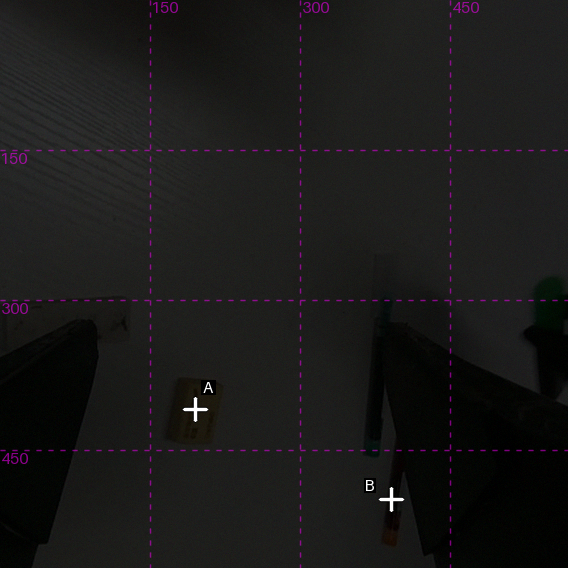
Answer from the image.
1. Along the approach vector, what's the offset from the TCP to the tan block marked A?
3.4 centimetres
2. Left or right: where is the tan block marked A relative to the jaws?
Left
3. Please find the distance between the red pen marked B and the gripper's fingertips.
29.5 centimetres
